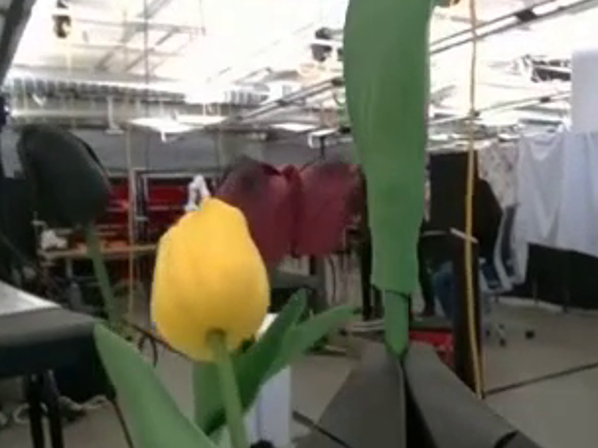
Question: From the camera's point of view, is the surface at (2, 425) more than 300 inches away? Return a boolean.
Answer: False

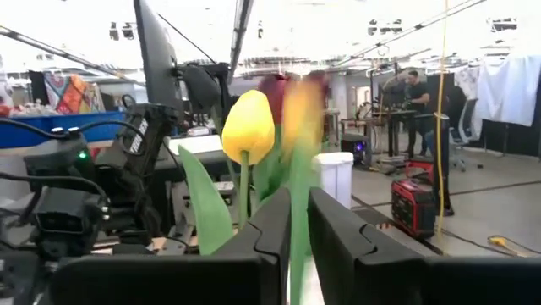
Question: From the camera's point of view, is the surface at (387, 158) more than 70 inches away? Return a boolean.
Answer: True

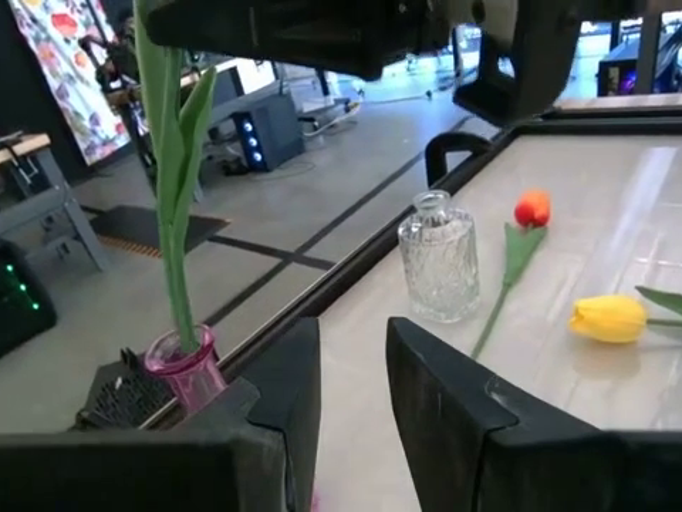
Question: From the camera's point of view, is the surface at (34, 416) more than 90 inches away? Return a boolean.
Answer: False

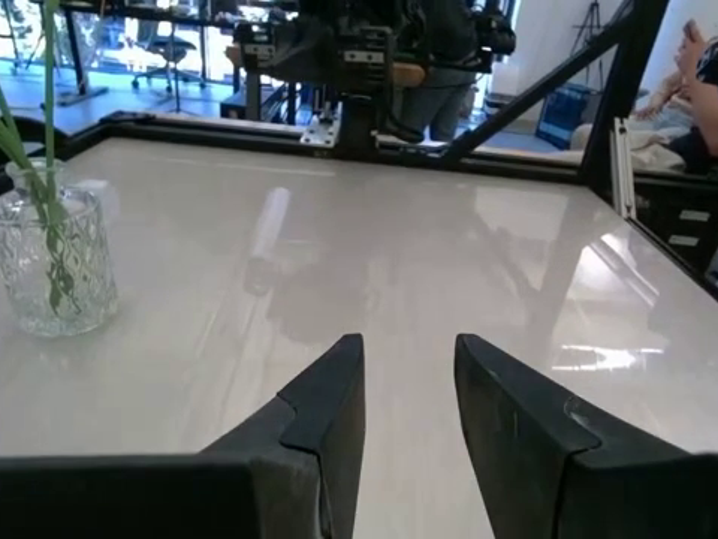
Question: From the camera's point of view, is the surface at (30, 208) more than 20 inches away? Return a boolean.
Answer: False

